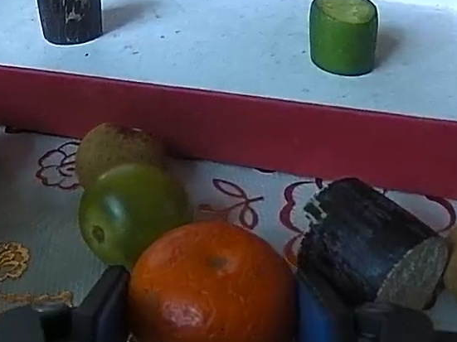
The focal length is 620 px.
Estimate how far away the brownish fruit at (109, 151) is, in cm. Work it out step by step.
True size ≈ 2.7 cm
Opposite edges: (75, 161), (152, 139)
Size in the image = sqrt((152 - 75)^2 + (161 - 139)^2) = 80 px
Distance from the camera = focal length * true size / size in the image = 620 * 2.7 / 80 = 20.9 cm
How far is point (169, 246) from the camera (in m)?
0.133
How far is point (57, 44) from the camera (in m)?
0.311
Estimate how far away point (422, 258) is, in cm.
15.4
